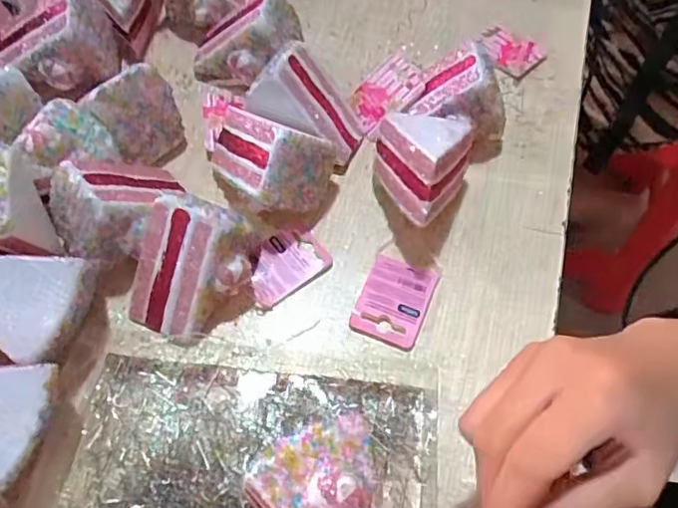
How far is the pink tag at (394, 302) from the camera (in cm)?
37.8
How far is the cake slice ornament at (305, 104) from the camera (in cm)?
41.8
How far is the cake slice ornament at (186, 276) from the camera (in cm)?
35.3
